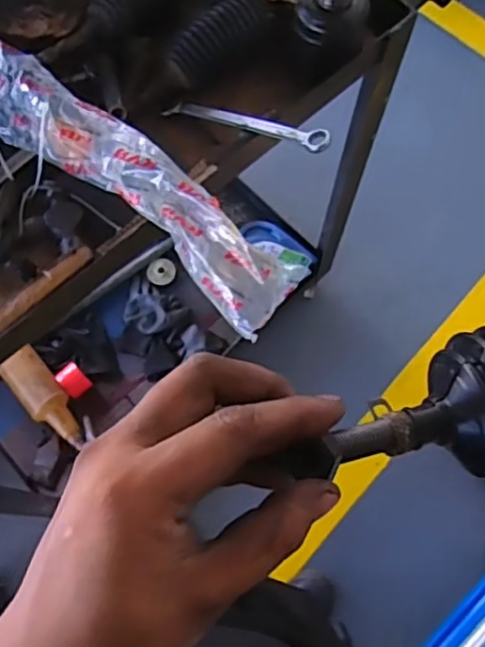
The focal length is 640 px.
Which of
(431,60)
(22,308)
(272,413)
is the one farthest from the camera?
(431,60)

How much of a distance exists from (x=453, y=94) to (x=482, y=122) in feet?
0.342

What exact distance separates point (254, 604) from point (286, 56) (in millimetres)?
568

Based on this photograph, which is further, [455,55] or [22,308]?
[455,55]

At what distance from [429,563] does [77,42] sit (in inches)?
43.58

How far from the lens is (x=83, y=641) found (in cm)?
21.2

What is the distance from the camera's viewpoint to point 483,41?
62.80 inches

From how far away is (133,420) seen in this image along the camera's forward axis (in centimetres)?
23.5

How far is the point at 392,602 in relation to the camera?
1267 millimetres

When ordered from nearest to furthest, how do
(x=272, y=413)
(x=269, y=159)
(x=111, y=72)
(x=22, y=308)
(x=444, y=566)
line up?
(x=272, y=413)
(x=22, y=308)
(x=111, y=72)
(x=444, y=566)
(x=269, y=159)

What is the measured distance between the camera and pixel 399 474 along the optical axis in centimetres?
131.8

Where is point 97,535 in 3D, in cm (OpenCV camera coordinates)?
(-4.7, 6.9, 21.0)

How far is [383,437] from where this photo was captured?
10.27 inches

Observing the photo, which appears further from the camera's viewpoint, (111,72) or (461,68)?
(461,68)

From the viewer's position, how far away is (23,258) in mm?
652

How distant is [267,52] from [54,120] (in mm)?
250

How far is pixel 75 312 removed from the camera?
4.456 feet

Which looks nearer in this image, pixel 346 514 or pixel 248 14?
pixel 248 14

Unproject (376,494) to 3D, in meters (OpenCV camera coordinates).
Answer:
(0.282, 0.359, 1.336)

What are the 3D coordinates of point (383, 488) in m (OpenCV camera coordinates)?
(0.295, 0.346, 1.330)

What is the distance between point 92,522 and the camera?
211mm

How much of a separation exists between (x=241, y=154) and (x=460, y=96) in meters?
1.143

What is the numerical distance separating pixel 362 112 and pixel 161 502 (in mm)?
813
